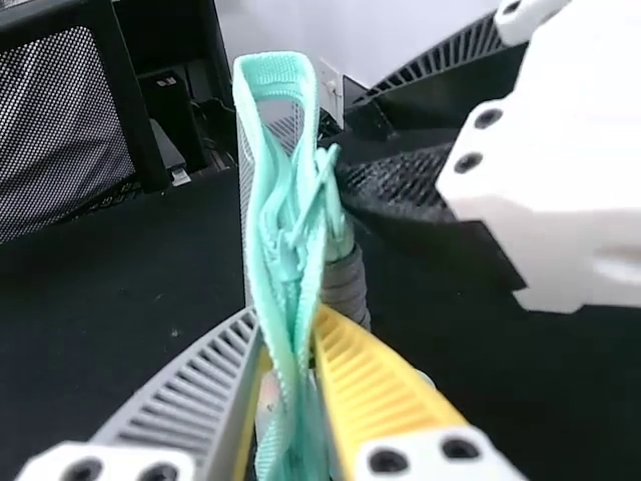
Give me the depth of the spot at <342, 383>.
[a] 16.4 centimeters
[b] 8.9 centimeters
b
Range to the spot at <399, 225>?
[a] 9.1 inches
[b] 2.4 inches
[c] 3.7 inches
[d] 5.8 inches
c
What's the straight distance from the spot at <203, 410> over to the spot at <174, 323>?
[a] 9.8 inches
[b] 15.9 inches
a
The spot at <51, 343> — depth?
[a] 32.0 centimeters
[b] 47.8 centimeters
a
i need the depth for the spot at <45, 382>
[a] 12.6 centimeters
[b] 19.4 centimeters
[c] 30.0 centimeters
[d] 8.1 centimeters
c
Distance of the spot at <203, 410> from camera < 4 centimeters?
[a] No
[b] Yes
a
